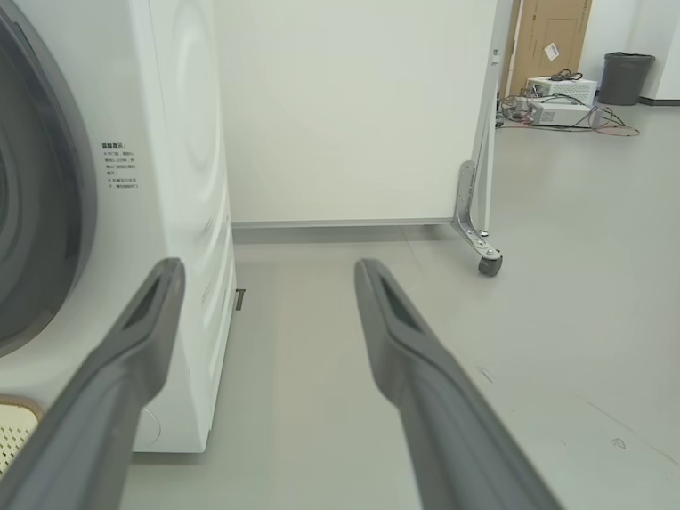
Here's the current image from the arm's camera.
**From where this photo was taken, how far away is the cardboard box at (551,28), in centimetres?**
266.0 cm

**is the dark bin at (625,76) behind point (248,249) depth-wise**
Yes

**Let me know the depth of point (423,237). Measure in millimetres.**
1239 mm

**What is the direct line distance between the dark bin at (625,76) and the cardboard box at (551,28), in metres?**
0.467 m

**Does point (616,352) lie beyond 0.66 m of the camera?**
Yes

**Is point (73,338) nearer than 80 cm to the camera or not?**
Yes

